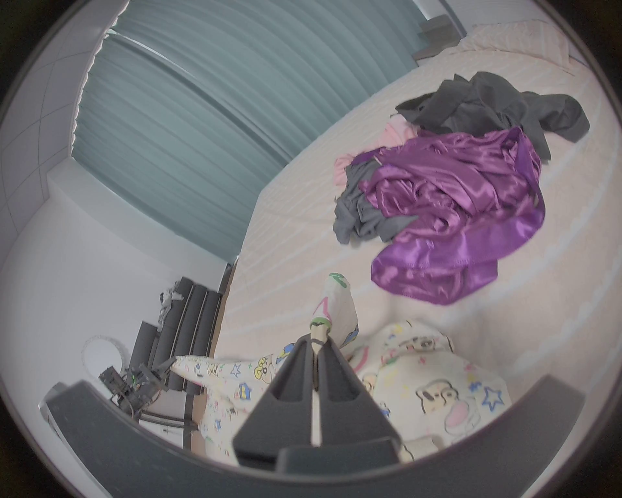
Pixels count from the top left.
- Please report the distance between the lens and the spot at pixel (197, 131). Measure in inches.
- 41.5 in
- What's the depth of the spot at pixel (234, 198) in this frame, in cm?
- 156.7 cm
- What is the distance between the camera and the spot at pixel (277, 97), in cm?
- 94.9 cm
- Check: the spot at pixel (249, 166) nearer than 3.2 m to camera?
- yes
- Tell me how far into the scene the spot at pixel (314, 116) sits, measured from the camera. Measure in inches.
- 42.0 in
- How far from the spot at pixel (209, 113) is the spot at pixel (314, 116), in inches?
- 33.0 in
